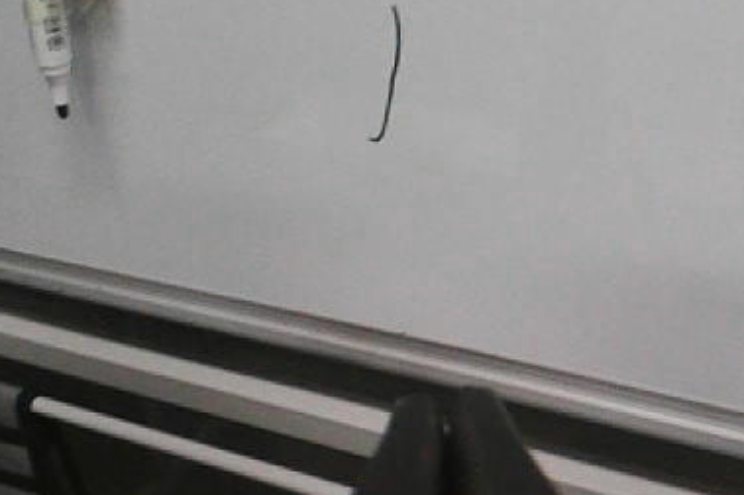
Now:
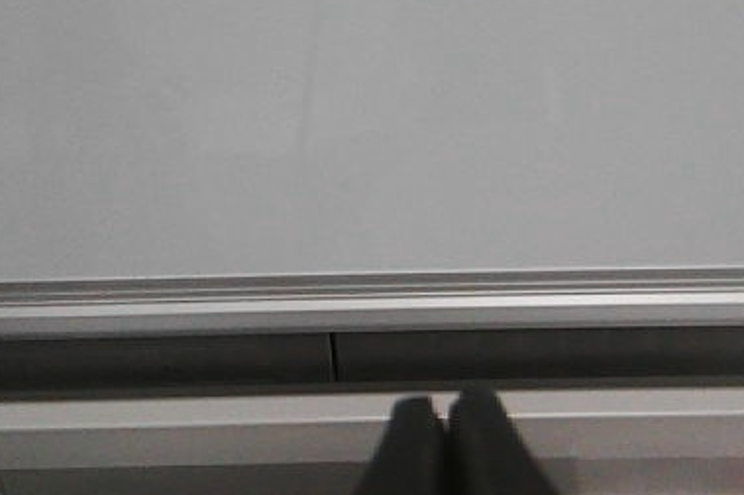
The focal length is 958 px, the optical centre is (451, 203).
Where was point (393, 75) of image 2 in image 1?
out of view
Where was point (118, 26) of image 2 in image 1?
[705, 207]
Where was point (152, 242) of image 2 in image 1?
[689, 368]
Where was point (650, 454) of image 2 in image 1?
out of view
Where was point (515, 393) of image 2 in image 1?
out of view
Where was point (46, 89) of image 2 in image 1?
[635, 242]
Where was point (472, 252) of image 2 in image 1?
out of view
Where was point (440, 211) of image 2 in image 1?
out of view
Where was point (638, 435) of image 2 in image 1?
out of view
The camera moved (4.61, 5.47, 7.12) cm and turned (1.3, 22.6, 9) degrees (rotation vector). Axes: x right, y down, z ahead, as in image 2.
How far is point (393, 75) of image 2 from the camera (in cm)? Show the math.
In image 1: out of view, so can't triangulate
Depth by eye ≈ 27.1 cm
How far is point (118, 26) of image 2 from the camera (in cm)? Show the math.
In image 1: (705, 207)
Lens distortion: small
Corrected for the turn = (705, 207) rotated by (-1.3, -22.6, -9) degrees = (321, 219)
Shift in x = 321 - 118 = 203 px
Pixels from centre = 321 - 451 = -130 px
Depth = (focal length × move right - pixels from centre × move ahead) / shift = (958 × 4.61 - (-130) × 7.12) / 203 = (4416.38 - (-925.6)) / 203 = 5341.98 / 203 = 26.3 cm
